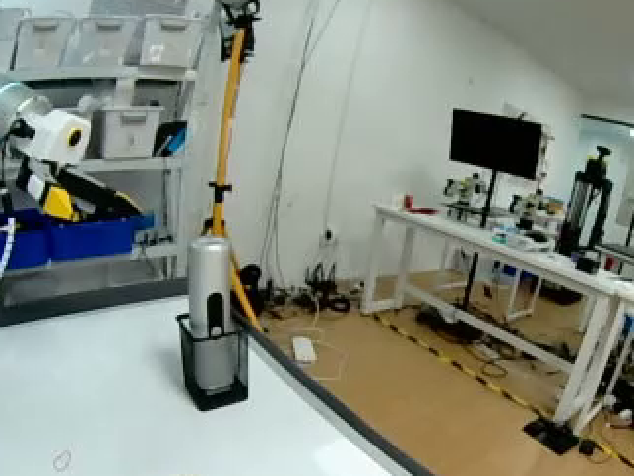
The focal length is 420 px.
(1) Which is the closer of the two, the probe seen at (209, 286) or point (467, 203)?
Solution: The probe seen at (209, 286).
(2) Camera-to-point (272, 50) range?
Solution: 8.3 feet.
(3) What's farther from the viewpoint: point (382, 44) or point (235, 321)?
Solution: Point (382, 44).
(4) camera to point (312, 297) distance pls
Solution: 9.3 feet.
